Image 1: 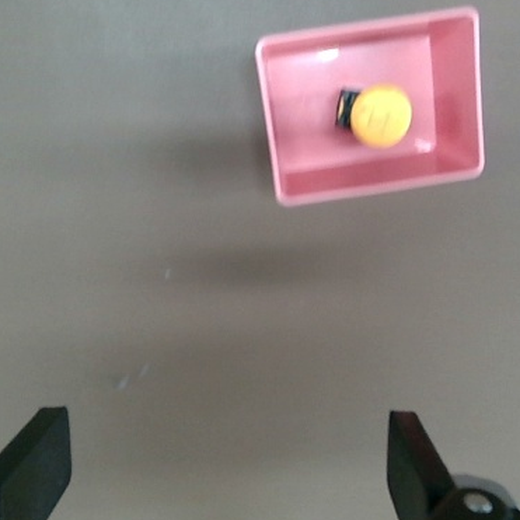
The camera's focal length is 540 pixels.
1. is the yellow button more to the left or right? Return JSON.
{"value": "right"}
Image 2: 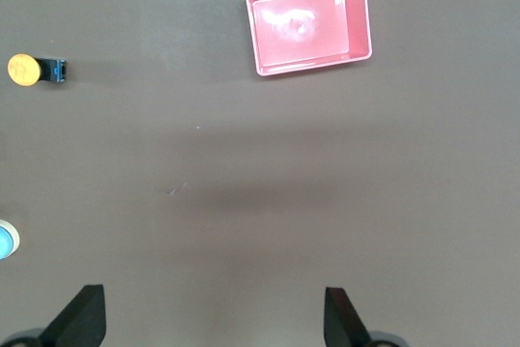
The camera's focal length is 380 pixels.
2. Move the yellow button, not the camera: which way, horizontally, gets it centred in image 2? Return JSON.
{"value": "right"}
